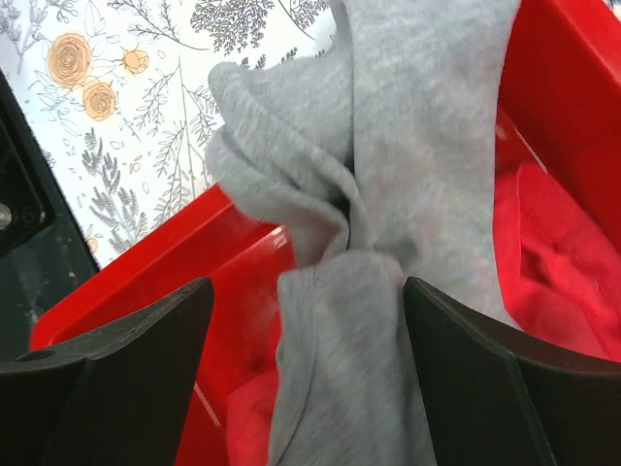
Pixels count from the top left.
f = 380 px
| the red tray at (561, 78) depth value | 15.4 cm |
| the red cloth at (559, 266) depth value | 19.0 cm |
| the red tray at (561, 78) left/right of gripper | right |
